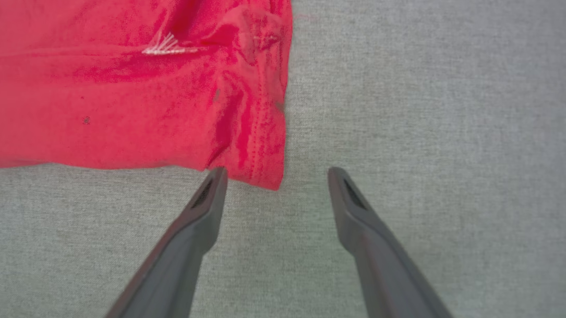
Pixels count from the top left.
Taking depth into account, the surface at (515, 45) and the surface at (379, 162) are 116 millimeters apart.
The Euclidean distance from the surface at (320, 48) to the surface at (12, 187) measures 206 millimeters.
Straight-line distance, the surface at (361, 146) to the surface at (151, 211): 127 millimeters.
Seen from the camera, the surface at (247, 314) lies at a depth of 146 millimeters.
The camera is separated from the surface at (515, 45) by 158 millimeters.
